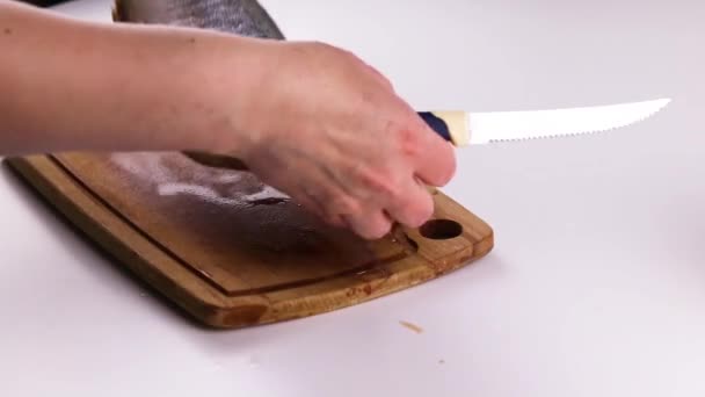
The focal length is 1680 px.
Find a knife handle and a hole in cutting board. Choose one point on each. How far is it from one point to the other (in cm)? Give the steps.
Knife handle: pixel (434, 120), depth ≈ 76.9 cm
Hole in cutting board: pixel (441, 229), depth ≈ 82.7 cm
Difference in the image plane ≈ 5.1 cm
Depth difference = 82.7 − 76.9 = 5.8 cm
Total distance = √(difference in the image plane² + depth difference²) = √(5.1² + 5.8²) = 7.7 cm
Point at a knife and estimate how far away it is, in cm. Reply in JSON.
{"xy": [504, 127], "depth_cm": 78.0}
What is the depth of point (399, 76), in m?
0.99
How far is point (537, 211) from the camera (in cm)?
86.1
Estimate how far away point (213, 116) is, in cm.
69.3
